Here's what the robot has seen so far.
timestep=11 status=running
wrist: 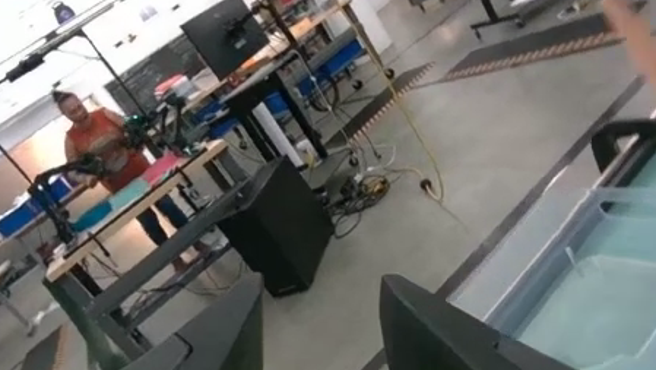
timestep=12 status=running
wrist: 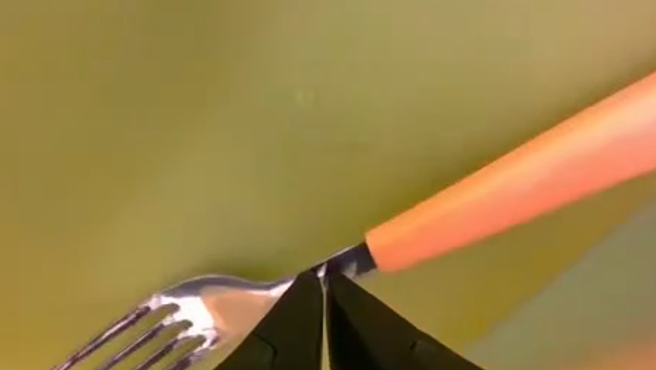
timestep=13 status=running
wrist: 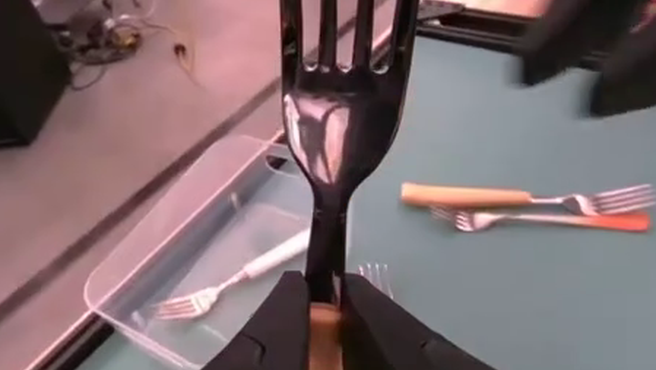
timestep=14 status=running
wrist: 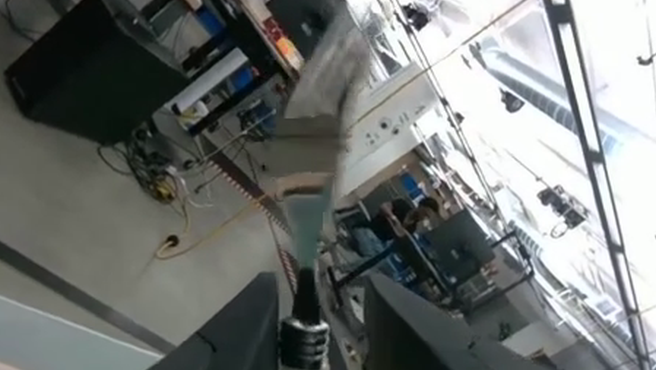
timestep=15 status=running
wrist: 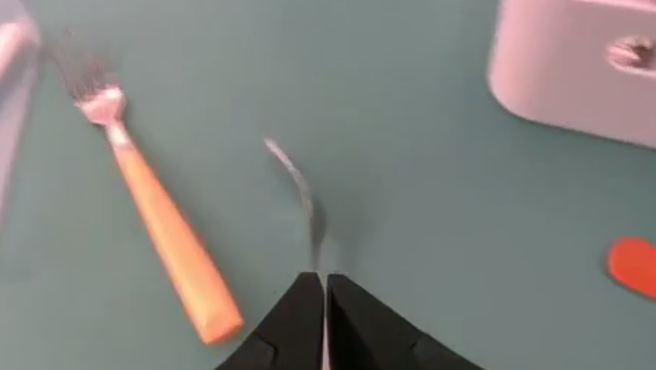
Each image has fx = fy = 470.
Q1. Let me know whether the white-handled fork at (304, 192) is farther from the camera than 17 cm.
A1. yep

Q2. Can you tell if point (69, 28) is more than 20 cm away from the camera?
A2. yep

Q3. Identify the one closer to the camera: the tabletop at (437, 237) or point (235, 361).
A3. point (235, 361)

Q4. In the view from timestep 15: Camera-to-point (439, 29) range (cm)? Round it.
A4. 25

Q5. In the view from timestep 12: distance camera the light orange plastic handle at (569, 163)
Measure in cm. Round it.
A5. 11

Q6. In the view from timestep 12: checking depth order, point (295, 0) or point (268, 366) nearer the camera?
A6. point (268, 366)

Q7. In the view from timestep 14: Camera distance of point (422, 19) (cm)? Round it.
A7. 557

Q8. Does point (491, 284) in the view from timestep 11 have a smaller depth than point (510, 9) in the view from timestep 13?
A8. yep

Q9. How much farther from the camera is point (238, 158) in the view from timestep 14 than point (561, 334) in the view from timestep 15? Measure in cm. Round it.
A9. 410

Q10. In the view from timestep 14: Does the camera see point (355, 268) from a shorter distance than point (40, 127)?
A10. nope

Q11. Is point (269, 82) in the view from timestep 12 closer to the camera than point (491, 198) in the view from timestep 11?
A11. yep

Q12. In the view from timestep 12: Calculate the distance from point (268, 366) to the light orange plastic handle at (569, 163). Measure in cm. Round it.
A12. 8

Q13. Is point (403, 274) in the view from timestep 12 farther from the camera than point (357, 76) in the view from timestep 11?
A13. nope

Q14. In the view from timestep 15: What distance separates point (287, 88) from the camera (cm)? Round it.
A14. 25

